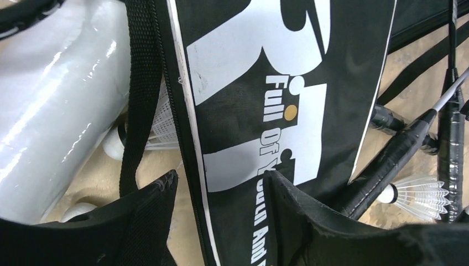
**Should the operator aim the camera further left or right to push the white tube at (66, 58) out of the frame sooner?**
right

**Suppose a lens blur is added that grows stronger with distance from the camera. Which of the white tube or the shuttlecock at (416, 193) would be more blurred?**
the shuttlecock

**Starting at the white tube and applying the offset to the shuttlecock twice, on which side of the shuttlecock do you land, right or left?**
right

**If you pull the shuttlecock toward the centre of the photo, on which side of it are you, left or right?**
left

